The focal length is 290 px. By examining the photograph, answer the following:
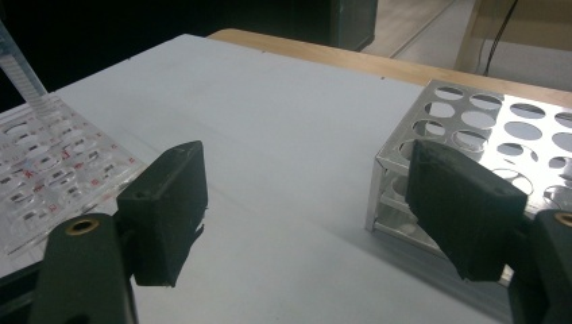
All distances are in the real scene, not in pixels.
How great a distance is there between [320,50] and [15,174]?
0.442 m

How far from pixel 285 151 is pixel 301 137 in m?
0.028

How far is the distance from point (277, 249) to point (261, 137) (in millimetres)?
134

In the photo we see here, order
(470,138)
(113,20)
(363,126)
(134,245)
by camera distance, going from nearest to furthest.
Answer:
(134,245), (470,138), (363,126), (113,20)

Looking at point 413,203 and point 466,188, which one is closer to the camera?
point 466,188

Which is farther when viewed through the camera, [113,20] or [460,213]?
[113,20]

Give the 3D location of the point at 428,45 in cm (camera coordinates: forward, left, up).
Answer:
(205.9, -100.6, 82.3)

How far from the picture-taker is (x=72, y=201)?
165 mm

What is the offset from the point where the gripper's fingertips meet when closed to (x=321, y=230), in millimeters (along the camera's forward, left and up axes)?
(107, -18, -45)

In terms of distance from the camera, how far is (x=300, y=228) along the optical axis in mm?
222

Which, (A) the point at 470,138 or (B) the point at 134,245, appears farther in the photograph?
(A) the point at 470,138

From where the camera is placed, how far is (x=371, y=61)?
1.513ft

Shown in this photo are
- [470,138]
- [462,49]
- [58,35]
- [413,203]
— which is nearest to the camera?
[413,203]

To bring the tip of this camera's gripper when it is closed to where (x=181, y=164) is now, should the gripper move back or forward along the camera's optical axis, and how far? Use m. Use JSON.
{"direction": "back", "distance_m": 0.030}

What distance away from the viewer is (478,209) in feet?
0.237

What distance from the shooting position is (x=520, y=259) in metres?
0.069

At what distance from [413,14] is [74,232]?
9.952 ft

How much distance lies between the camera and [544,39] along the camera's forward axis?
1123 millimetres

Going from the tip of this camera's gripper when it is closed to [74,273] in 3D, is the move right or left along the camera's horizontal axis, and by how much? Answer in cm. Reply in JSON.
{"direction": "left", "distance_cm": 4.7}

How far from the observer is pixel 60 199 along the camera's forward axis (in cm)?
16.9

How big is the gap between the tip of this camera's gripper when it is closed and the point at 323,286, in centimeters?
10.7

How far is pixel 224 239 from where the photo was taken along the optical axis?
0.221m

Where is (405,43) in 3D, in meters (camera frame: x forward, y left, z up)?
(2.098, -0.859, 0.848)

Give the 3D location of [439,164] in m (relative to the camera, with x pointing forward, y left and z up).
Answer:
(0.087, -0.046, -0.001)

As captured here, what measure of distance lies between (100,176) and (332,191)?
168 millimetres

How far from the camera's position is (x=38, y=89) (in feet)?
0.752

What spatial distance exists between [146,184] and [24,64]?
231 millimetres
